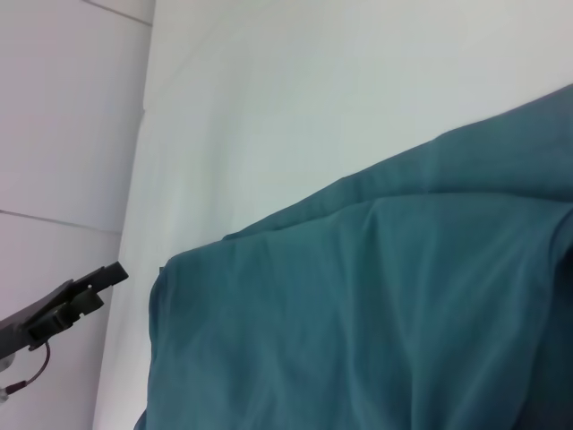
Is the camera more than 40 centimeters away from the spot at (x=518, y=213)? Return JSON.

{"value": false}

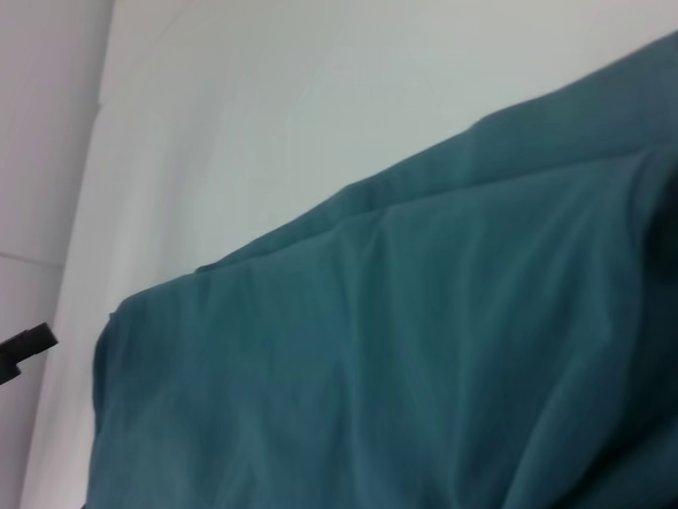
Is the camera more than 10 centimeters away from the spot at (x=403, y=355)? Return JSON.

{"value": true}

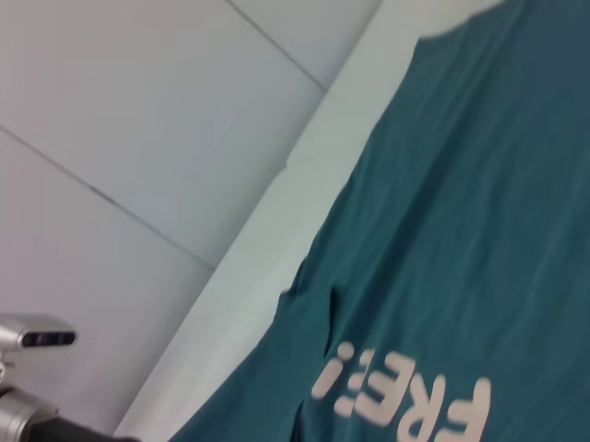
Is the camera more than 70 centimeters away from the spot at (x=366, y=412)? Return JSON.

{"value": false}

